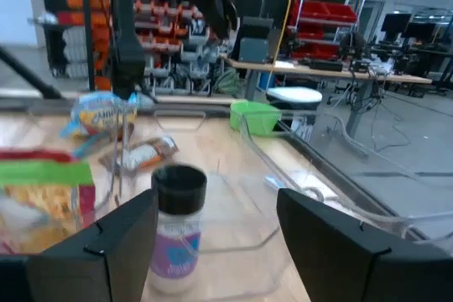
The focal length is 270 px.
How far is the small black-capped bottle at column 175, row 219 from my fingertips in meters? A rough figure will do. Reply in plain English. Looks like 0.10 meters.
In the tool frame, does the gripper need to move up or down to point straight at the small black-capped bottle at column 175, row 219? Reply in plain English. Move down.
